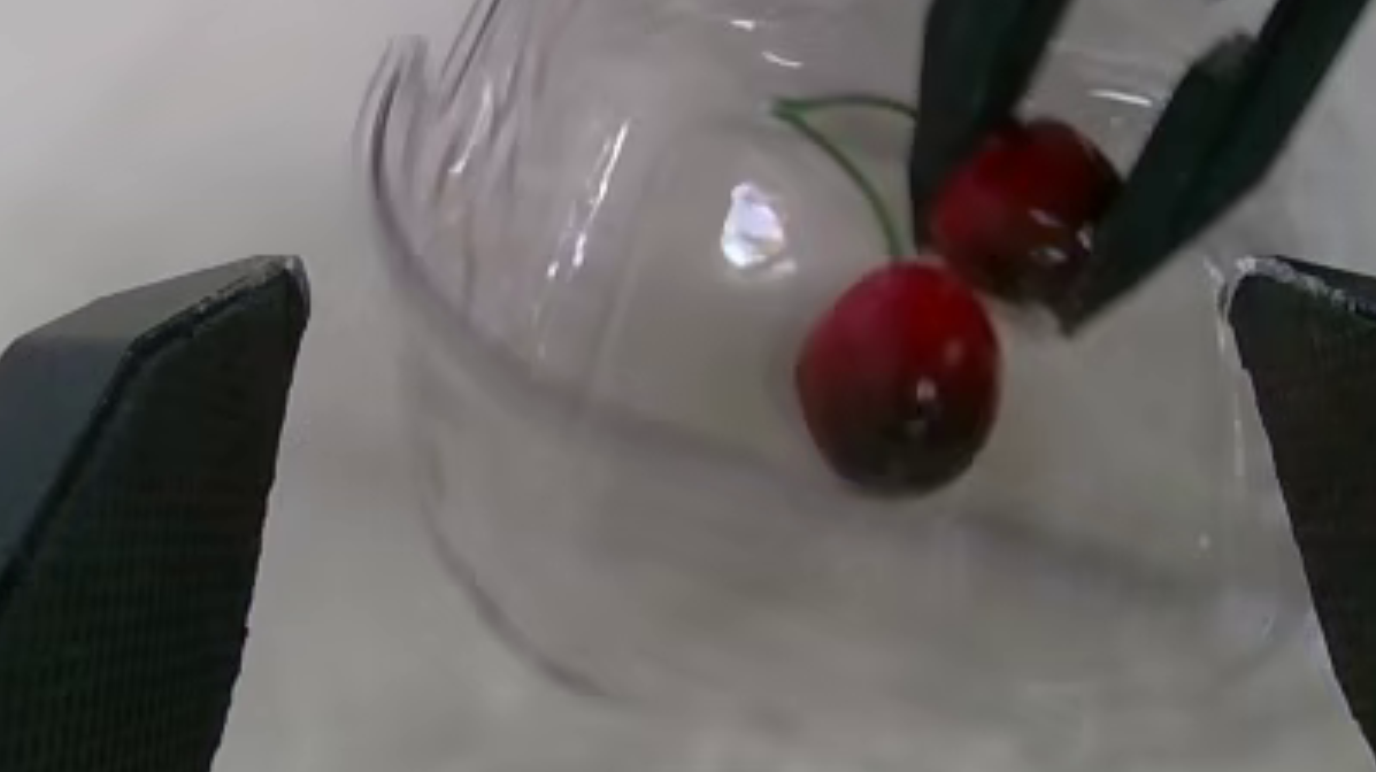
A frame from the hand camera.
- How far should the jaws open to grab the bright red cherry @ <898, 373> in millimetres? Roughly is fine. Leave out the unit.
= 31
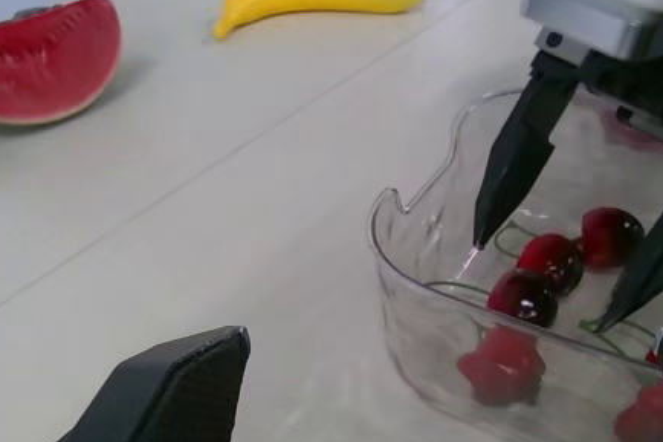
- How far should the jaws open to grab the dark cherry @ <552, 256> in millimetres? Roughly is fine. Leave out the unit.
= 29
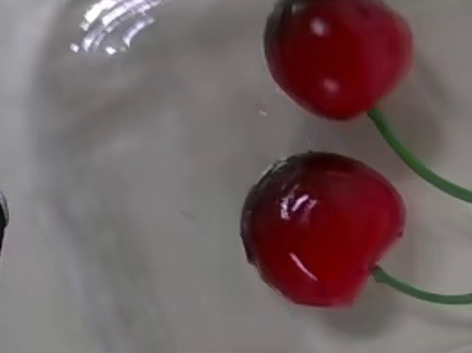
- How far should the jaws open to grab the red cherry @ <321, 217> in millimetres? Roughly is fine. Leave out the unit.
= 30
